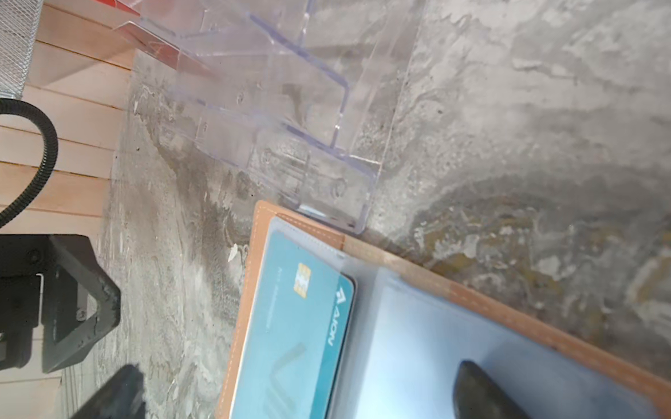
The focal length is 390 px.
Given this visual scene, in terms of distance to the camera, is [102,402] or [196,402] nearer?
[102,402]

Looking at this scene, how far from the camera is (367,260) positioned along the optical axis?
144 mm

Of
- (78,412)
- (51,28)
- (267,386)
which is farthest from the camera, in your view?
(51,28)

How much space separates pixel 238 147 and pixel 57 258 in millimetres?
112

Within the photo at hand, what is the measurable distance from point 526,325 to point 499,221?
2.5cm

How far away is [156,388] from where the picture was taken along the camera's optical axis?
0.30 meters

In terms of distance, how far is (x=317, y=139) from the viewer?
0.17 m

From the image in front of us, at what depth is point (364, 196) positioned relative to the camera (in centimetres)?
14.9

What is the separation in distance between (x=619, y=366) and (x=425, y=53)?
0.314 feet

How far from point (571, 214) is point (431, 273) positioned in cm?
4.2

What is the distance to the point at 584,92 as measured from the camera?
0.10m

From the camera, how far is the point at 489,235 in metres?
0.11

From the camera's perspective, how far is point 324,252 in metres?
0.15

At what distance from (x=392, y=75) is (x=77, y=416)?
0.13 m

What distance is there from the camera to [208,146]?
277mm

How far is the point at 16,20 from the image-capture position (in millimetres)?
455

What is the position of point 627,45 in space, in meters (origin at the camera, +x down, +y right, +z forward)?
(-0.035, 0.066, 0.090)

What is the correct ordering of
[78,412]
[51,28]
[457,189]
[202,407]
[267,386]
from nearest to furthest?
[78,412]
[457,189]
[267,386]
[202,407]
[51,28]

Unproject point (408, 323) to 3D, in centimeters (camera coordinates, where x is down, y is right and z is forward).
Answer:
(3.3, 2.2, 12.7)

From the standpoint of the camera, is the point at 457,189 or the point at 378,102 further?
the point at 378,102

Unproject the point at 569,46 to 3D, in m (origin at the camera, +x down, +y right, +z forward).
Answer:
(-0.039, 0.059, 0.099)

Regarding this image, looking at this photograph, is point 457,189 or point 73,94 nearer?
point 457,189

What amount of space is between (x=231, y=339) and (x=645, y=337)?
7.17 inches
